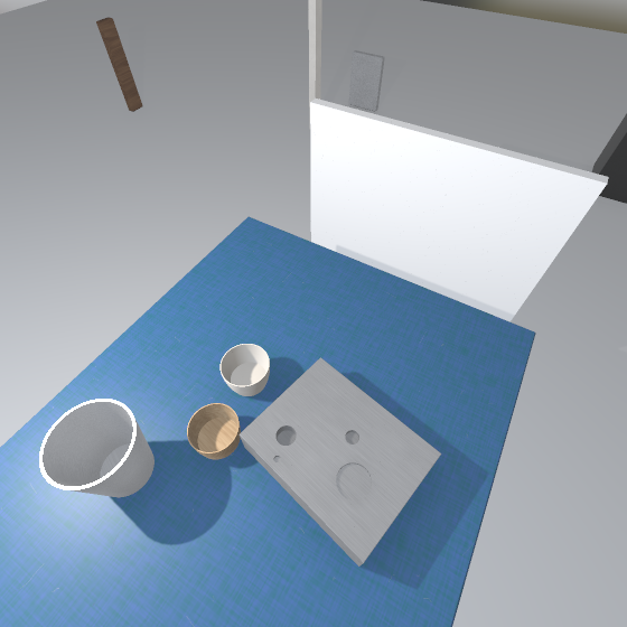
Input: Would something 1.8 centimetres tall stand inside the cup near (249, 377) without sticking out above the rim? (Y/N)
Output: Y
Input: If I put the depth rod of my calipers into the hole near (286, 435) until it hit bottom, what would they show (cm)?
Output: 1.4 centimetres
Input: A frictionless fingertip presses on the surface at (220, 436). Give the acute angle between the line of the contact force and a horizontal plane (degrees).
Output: 90°
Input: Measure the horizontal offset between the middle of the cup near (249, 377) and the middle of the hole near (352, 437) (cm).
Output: 15.3 centimetres
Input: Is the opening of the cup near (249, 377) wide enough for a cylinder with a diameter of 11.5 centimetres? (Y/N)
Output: N
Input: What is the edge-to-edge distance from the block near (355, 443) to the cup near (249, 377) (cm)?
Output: 3.1 centimetres
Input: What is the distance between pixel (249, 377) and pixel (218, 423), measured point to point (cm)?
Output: 6.7 centimetres
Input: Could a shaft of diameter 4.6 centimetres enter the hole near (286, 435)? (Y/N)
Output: N
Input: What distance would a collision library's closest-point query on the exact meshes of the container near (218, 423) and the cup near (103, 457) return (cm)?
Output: 4.1 centimetres
